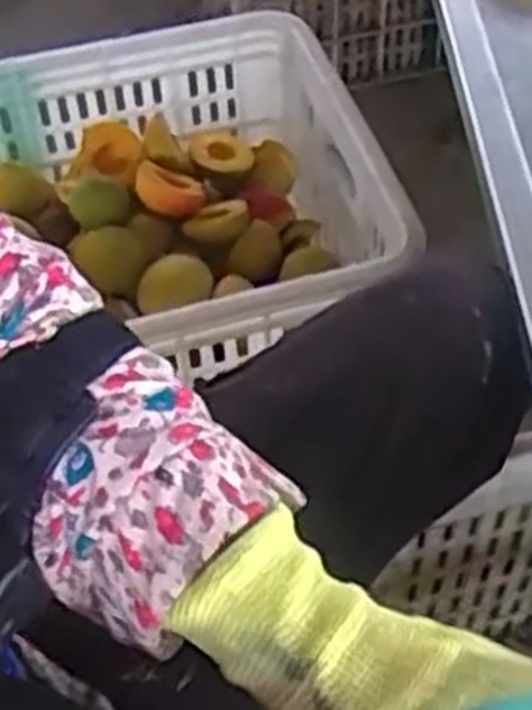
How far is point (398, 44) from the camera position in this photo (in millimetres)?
1133

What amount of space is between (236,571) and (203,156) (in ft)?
2.412

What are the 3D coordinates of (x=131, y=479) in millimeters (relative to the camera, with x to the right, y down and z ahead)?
(-41, 37, 315)

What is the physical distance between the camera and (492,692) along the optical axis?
0.945ft

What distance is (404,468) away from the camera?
1.757 ft

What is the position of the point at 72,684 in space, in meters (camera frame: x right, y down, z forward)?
(-0.076, 0.129, 0.416)

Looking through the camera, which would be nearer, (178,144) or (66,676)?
(66,676)

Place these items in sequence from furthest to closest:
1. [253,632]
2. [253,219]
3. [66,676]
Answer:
[253,219]
[66,676]
[253,632]

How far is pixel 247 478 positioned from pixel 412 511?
0.243m

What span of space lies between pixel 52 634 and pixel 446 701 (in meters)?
0.191

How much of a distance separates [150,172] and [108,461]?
0.643 meters

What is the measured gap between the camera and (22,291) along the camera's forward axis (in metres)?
0.337

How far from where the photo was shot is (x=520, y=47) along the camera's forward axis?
70.2 centimetres

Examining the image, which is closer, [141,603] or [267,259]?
[141,603]

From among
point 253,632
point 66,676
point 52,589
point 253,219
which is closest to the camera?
point 253,632

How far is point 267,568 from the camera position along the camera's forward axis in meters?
0.304

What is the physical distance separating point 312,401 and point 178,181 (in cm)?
45.0

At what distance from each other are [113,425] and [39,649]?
14.2cm

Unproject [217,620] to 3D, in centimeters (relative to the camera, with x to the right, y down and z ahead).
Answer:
(-1.4, 7.6, 30.3)

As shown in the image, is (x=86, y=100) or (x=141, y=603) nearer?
(x=141, y=603)

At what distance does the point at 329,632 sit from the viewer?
29.5 centimetres

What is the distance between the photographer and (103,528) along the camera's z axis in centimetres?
32.0

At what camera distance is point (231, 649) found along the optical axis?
0.301m
